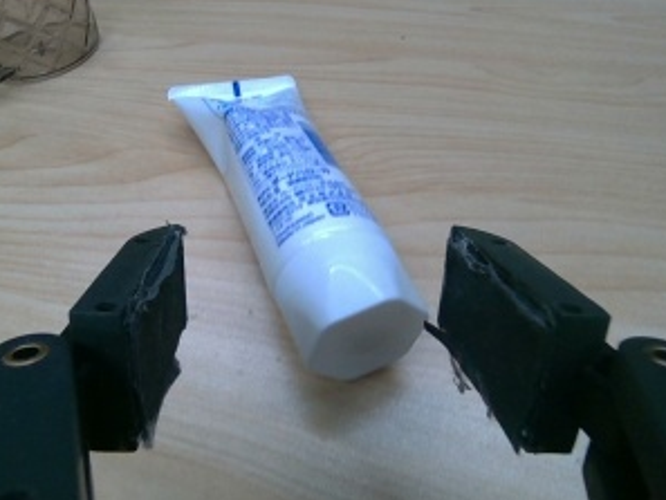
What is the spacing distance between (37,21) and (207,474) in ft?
0.780

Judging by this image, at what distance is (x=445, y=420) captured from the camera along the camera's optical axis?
0.481 feet

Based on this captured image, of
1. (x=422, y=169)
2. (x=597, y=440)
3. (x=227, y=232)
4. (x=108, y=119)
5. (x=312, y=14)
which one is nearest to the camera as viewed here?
(x=597, y=440)

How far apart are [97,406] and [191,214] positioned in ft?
0.437

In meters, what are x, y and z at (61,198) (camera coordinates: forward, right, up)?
(0.198, -0.117, 0.022)

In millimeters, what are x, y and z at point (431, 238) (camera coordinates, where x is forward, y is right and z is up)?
(188, 36, 4)

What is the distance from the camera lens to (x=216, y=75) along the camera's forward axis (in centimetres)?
25.6

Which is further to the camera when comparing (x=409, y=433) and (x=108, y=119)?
(x=108, y=119)

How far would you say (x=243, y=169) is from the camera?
16.7cm

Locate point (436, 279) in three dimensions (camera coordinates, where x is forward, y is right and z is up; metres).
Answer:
(0.177, 0.035, -0.010)

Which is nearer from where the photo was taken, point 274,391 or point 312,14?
point 274,391

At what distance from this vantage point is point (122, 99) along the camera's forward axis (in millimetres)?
242

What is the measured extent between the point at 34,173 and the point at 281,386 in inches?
6.07

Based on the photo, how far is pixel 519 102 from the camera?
24.0 centimetres

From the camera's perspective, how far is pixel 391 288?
12.8 centimetres

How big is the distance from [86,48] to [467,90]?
210mm

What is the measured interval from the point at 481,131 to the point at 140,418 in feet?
0.654

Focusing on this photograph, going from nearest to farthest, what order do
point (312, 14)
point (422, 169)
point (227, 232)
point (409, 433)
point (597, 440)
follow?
point (597, 440), point (409, 433), point (227, 232), point (422, 169), point (312, 14)

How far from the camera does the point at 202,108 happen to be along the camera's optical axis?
19.9cm

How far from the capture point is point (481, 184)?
0.206 m

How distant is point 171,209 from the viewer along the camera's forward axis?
0.641 ft

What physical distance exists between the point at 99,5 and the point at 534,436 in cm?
35.7

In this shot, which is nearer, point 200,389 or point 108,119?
point 200,389
